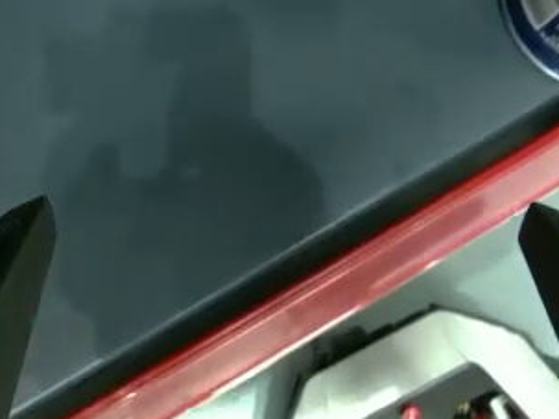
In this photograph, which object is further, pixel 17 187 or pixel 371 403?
pixel 371 403

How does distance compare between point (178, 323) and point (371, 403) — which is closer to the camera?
point (178, 323)

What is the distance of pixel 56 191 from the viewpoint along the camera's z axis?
0.194 meters

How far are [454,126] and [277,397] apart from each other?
3.025ft

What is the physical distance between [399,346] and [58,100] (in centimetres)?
78.5

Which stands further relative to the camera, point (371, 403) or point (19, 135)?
point (371, 403)

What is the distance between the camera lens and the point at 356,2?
21.4 centimetres

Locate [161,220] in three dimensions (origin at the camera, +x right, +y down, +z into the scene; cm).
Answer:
(-3.9, 0.4, 19.6)

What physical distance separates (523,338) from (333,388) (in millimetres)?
323

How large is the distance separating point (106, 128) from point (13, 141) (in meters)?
0.030

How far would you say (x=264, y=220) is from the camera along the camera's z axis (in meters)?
0.199

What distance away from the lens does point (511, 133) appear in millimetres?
212

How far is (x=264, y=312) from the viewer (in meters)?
0.194

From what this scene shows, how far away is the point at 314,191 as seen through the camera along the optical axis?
202 mm

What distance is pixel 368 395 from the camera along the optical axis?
2.928 ft

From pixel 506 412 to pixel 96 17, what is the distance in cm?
94.6

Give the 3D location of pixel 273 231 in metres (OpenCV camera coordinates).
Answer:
(-0.002, 0.007, 0.199)

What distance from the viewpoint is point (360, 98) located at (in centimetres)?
20.8

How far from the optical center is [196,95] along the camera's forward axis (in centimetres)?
20.4

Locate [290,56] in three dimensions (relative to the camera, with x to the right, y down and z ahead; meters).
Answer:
(0.003, -0.052, 0.209)

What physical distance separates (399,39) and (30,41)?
0.410 feet
